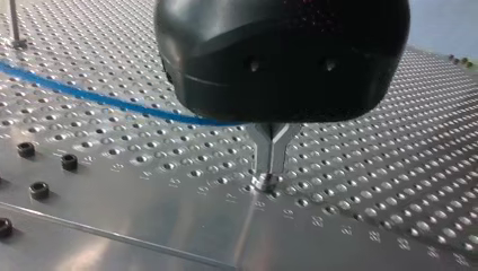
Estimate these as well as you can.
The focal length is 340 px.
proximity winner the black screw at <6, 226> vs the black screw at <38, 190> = the black screw at <6, 226>
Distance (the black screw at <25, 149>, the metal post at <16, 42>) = 19.3 cm
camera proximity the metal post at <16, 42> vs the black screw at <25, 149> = the black screw
